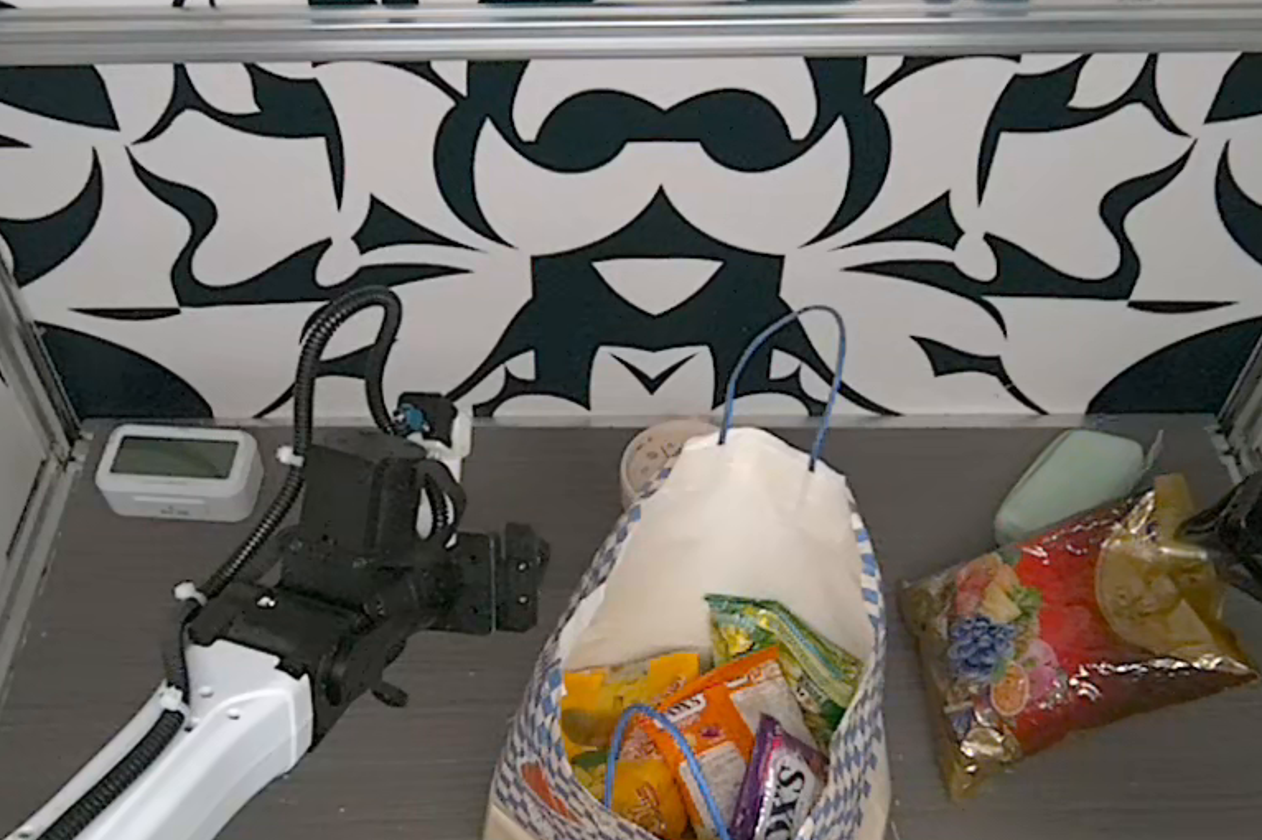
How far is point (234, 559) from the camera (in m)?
0.662
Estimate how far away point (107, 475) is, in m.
1.137
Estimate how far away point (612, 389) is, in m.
1.256
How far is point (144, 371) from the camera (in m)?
1.229
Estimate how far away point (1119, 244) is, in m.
1.135
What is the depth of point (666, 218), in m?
1.106
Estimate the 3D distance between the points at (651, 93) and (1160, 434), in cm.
58.9
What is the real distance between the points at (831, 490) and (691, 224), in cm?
36.7
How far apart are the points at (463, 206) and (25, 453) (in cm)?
51.1
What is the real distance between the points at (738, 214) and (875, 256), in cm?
13.6
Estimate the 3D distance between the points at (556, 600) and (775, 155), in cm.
47.5
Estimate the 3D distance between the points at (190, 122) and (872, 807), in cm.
76.7
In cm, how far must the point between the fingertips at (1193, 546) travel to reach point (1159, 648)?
10.8
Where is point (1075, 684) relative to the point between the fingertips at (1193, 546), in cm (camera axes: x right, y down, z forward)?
-11.0, 10.2, -4.7
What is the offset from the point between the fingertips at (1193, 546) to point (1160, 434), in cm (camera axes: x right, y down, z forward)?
7.9, -10.9, 23.3
